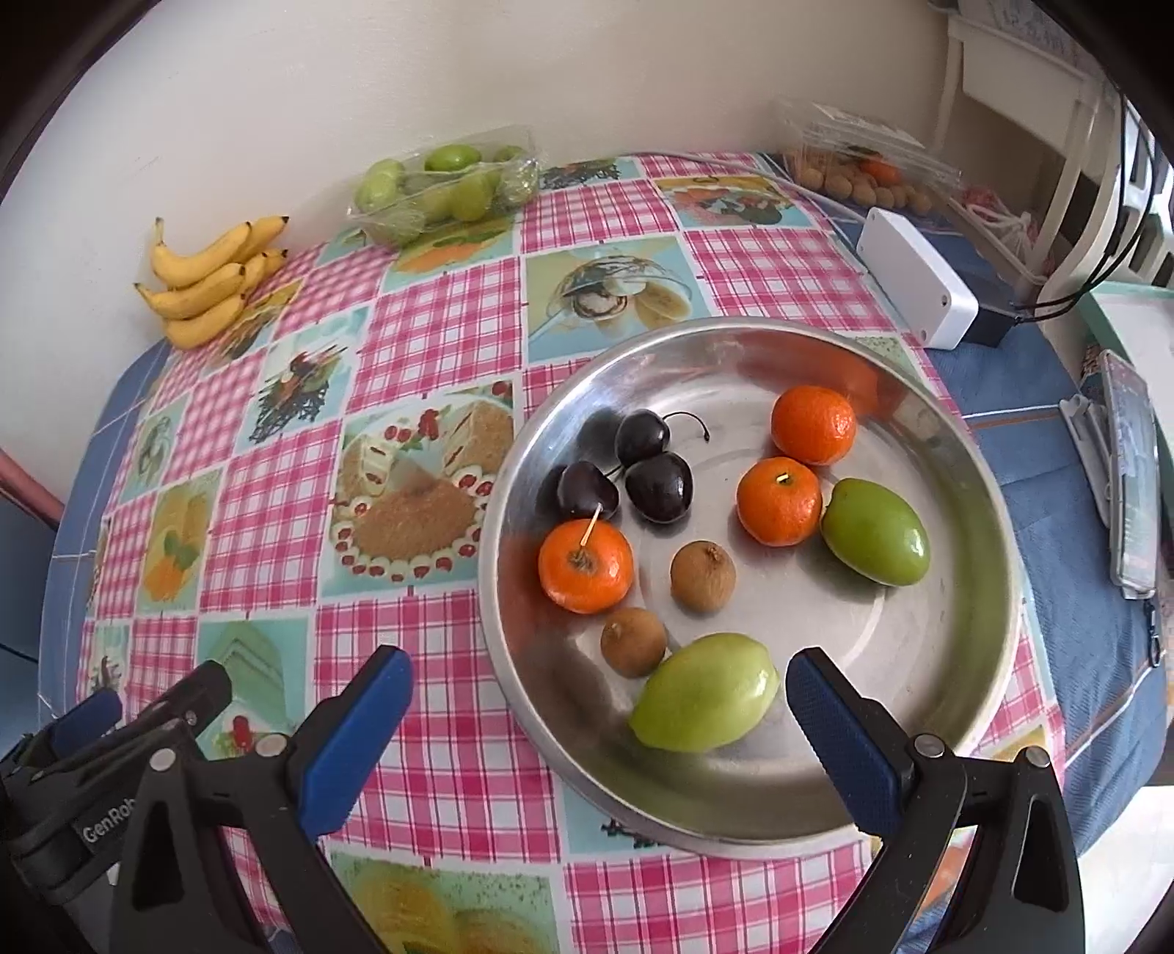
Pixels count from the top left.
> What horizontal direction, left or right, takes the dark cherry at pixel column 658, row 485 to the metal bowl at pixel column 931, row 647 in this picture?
Right
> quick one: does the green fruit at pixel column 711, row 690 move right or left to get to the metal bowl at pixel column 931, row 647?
Right
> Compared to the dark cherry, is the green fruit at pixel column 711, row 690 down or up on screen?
Down
